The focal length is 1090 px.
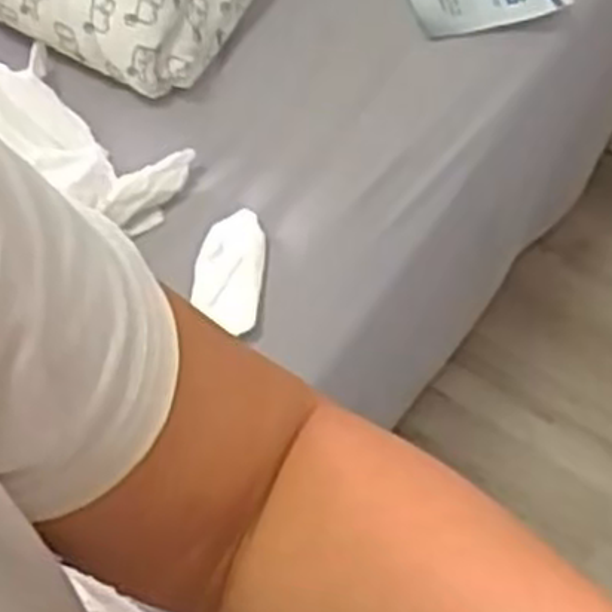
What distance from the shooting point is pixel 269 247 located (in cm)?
77.2

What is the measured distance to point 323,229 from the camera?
77.6 centimetres

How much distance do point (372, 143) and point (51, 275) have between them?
22.71 inches

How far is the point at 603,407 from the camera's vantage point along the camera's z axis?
1.257m

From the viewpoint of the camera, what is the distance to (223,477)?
1.037ft

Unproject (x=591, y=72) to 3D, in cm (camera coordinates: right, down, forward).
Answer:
(27.7, -22.8, 106.8)

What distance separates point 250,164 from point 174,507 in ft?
1.701

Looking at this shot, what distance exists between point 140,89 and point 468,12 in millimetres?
288

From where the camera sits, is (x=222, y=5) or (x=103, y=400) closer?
(x=103, y=400)

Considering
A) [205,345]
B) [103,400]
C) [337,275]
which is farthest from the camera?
[337,275]

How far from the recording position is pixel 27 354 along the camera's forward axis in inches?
9.52

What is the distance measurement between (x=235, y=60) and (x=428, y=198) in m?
0.188

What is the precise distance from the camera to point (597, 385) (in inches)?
49.86

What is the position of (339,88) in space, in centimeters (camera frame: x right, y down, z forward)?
(2.6, -16.9, 83.8)

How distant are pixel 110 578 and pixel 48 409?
0.093 meters

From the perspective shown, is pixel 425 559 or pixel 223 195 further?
pixel 223 195

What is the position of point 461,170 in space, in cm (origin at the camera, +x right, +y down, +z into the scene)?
(11.6, -10.2, 82.1)

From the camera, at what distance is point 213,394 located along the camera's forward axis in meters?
0.319

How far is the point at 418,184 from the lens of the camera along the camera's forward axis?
798 millimetres

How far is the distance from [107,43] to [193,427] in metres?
0.531

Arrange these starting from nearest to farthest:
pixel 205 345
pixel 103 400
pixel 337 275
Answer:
pixel 103 400
pixel 205 345
pixel 337 275

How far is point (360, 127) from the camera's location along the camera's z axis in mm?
817

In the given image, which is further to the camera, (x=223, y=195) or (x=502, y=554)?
(x=223, y=195)
